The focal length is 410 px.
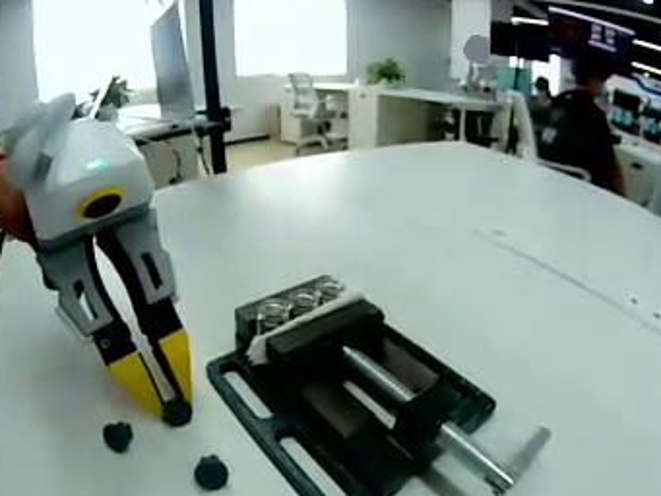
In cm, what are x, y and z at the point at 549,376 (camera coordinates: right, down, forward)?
(16.6, 8.8, 26.6)

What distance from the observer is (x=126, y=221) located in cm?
25.3

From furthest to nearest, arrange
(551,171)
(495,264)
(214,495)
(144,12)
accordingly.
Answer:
(144,12), (551,171), (495,264), (214,495)

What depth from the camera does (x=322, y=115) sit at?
3744mm

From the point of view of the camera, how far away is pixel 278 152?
152.79 inches

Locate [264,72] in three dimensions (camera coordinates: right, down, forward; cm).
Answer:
(-64.5, -187.9, 404.6)

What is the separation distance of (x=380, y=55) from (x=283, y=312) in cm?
489.9

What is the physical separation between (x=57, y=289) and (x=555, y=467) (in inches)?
13.06

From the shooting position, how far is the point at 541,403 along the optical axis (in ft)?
0.793

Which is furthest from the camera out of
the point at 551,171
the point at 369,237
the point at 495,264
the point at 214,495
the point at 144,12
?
the point at 144,12

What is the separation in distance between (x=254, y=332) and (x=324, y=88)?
12.180ft

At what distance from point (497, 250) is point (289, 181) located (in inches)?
14.39

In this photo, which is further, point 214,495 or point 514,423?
point 514,423

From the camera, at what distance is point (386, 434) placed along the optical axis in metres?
0.204

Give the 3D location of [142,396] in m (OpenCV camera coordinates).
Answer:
(-0.120, 0.091, 0.229)

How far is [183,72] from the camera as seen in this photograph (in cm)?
69.6

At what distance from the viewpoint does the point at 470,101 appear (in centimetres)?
294.1

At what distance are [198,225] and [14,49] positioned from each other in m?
3.658

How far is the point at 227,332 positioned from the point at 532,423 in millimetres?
236

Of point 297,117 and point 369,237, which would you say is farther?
point 297,117

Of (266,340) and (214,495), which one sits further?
(266,340)

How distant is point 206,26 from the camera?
2.620 ft

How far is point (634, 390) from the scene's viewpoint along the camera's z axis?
24.7 centimetres
